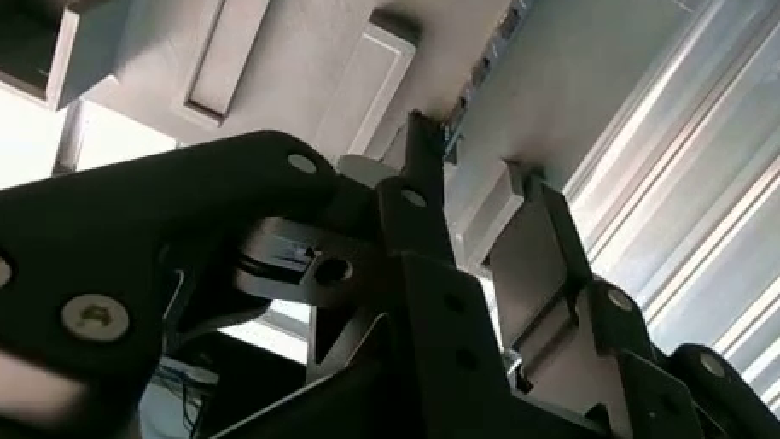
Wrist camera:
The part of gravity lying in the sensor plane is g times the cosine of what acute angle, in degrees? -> 60
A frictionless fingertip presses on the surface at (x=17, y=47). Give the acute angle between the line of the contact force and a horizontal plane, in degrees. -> 5
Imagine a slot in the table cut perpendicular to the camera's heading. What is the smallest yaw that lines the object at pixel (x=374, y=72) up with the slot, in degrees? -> 65
